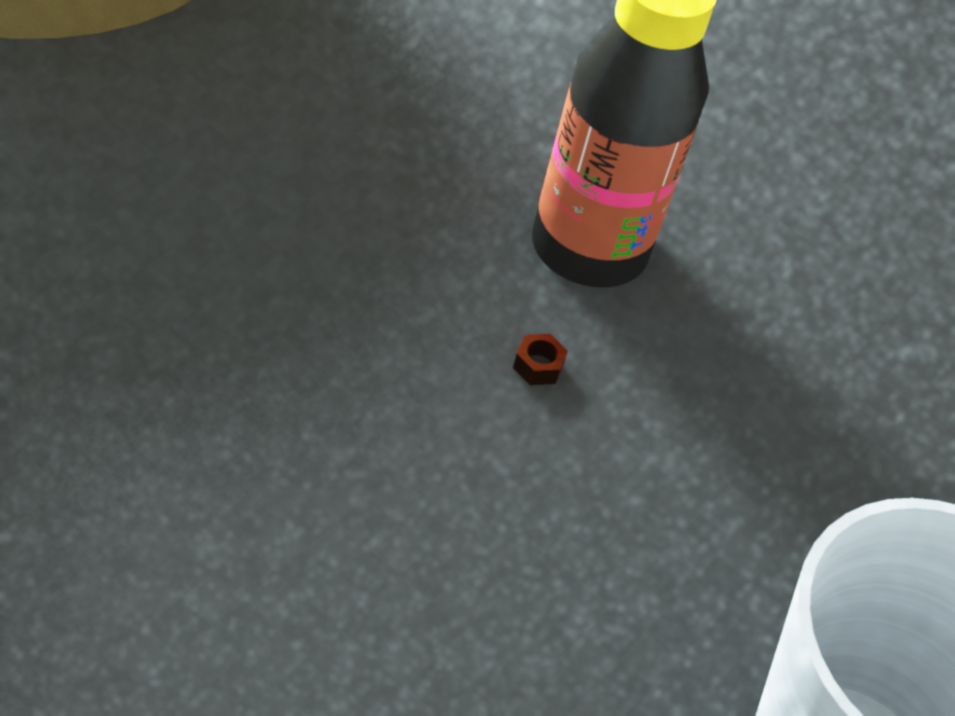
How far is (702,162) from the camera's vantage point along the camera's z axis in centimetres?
60.9

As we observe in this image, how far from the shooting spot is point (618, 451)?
50.9cm

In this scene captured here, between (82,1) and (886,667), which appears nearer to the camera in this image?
(886,667)

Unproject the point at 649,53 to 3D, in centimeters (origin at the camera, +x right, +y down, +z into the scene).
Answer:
(5.5, -9.7, 48.2)

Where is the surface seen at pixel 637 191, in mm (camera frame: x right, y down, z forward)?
(55, -57, 518)

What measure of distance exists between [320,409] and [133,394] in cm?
6.1

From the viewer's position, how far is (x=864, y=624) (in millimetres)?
439

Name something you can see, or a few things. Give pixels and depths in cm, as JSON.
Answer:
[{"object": "nut", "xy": [544, 350], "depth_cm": 52.8}]

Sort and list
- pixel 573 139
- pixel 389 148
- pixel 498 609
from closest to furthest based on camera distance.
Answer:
pixel 498 609, pixel 573 139, pixel 389 148

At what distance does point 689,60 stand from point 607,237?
7.5 cm

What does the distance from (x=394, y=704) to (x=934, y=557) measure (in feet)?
0.52

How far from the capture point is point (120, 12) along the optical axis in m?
0.60

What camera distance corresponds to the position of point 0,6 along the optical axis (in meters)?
0.58

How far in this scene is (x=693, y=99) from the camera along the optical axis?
49.6cm

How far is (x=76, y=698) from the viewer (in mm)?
424

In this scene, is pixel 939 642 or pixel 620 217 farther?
pixel 620 217

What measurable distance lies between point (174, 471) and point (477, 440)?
0.326ft

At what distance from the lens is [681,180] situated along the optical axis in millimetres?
600
